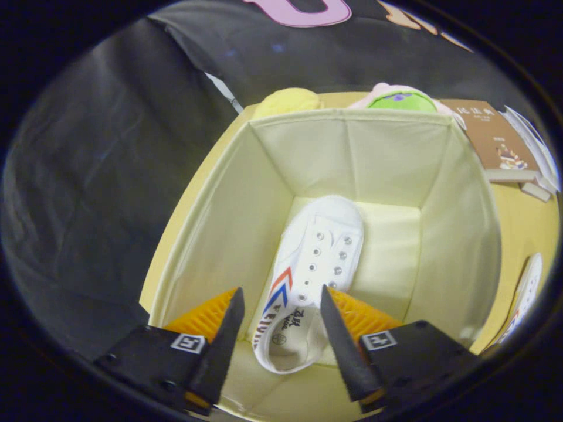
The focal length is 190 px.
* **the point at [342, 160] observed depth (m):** 0.188
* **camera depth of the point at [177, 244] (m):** 0.127
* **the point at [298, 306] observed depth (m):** 0.164
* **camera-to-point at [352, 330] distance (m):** 0.075
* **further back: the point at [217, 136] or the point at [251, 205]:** point at [217, 136]
